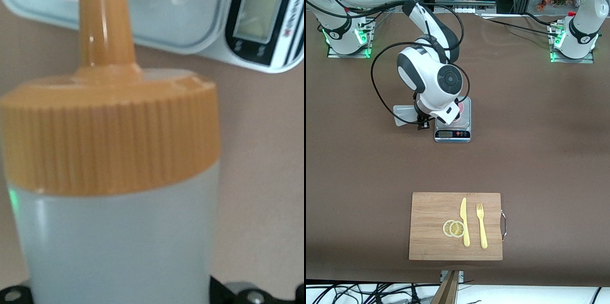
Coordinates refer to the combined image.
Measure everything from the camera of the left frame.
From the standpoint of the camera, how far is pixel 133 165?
0.243 feet

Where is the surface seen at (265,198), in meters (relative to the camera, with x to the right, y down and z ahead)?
(0.091, 0.038, 0.305)

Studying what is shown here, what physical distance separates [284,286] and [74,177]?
0.323m

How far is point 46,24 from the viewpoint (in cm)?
28.7

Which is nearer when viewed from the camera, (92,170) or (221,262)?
(92,170)

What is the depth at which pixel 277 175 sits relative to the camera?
0.955 feet

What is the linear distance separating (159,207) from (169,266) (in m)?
0.015

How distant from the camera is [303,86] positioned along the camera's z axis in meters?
0.251

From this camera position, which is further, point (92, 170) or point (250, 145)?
point (250, 145)

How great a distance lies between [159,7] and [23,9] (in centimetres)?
9.3

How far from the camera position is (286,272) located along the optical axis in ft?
1.099

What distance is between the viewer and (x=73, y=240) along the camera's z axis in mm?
79

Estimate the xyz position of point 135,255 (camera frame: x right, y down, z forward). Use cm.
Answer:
(-0.3, 2.1, 7.9)

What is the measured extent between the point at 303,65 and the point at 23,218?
0.711 ft

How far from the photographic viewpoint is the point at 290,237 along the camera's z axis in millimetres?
316

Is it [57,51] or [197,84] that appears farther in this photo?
[57,51]

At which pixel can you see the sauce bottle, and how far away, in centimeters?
[115,218], 7.6 centimeters

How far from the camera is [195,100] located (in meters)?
0.263
